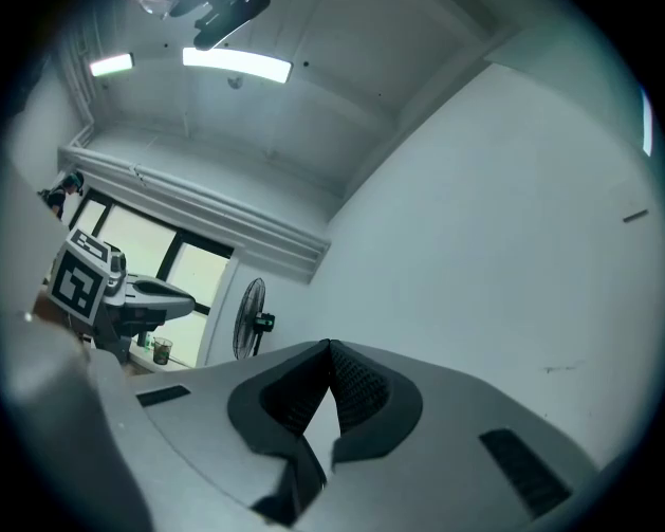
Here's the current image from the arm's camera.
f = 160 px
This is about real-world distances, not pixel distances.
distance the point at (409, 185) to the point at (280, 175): 2.01 m
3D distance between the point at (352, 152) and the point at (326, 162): 0.42 m
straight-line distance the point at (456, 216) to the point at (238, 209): 1.78 m
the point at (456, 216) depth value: 0.49 m
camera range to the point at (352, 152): 1.93 m
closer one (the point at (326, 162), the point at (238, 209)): the point at (238, 209)
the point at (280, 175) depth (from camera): 2.14 m
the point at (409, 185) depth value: 0.81 m
